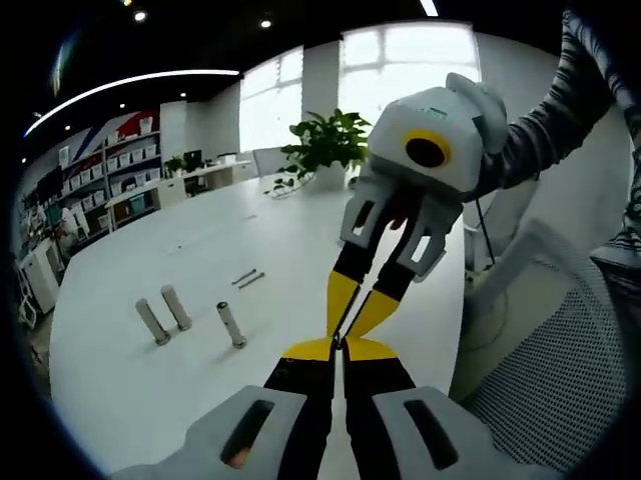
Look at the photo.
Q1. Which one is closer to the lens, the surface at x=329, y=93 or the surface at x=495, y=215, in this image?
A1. the surface at x=495, y=215

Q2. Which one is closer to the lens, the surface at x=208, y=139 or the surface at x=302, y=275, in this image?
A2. the surface at x=302, y=275

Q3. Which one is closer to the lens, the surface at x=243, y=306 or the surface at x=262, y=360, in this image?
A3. the surface at x=262, y=360

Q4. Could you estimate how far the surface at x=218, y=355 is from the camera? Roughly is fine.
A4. 8 inches

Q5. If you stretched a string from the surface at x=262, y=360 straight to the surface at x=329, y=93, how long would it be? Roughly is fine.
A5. 119 inches

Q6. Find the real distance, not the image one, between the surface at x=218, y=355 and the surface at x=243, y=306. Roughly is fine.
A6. 3 inches

